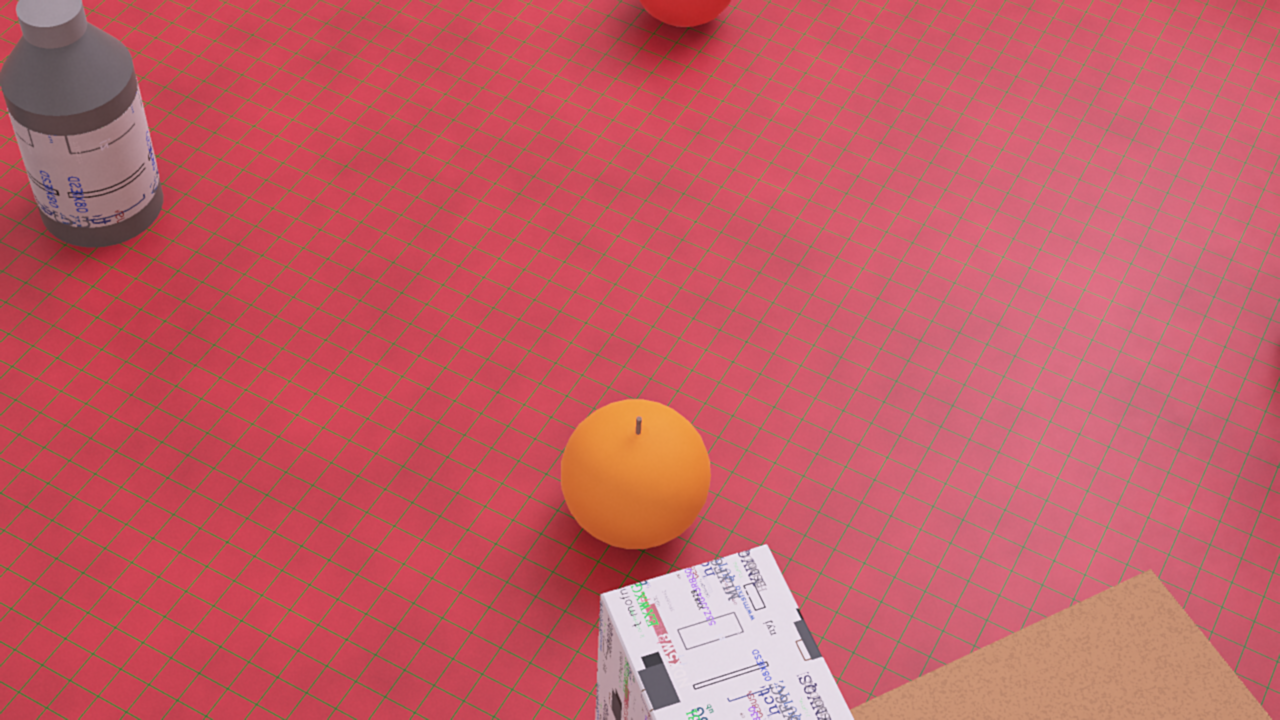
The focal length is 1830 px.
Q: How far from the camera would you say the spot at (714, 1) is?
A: Approximately 1037mm
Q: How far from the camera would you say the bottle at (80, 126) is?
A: Approximately 878mm
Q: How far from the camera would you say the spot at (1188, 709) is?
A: Approximately 760mm
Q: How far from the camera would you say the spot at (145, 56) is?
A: Approximately 1034mm
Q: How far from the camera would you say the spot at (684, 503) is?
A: Approximately 803mm
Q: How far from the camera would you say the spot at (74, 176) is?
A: Approximately 902mm
